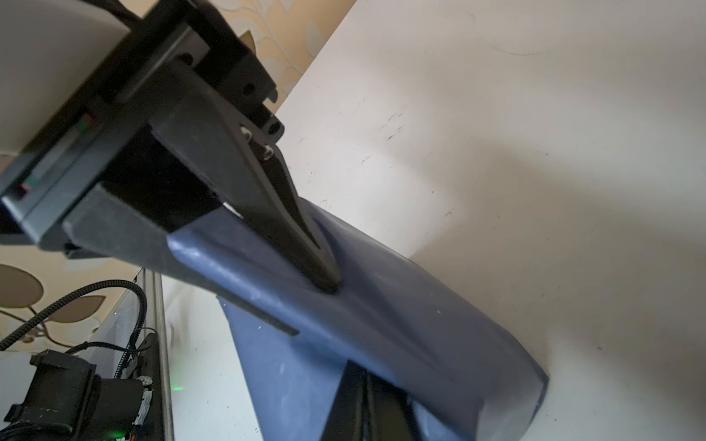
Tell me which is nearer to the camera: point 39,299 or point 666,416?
point 666,416

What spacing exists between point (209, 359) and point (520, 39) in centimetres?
50.4

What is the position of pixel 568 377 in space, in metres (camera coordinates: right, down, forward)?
(0.127, 0.086, 0.167)

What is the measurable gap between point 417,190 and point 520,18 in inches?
8.12

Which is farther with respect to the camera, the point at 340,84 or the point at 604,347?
the point at 340,84

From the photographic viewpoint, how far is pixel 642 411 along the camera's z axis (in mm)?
145

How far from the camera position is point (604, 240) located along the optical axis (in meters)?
0.179

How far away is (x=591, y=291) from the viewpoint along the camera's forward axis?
175 mm

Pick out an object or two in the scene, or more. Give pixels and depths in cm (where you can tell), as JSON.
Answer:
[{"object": "table", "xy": [586, 247], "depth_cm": 18.4}, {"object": "wrapping paper", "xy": [411, 334]}]

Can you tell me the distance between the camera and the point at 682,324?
0.483 feet

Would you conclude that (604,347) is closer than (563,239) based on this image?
Yes

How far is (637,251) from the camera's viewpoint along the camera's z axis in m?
0.168

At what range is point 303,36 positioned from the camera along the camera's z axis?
611 millimetres

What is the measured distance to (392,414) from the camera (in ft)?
0.226

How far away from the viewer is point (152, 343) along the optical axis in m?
0.473

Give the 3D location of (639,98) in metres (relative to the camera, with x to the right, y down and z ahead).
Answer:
(0.208, -0.083, 0.197)

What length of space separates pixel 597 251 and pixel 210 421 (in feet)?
1.321

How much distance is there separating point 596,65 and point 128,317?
0.799 meters
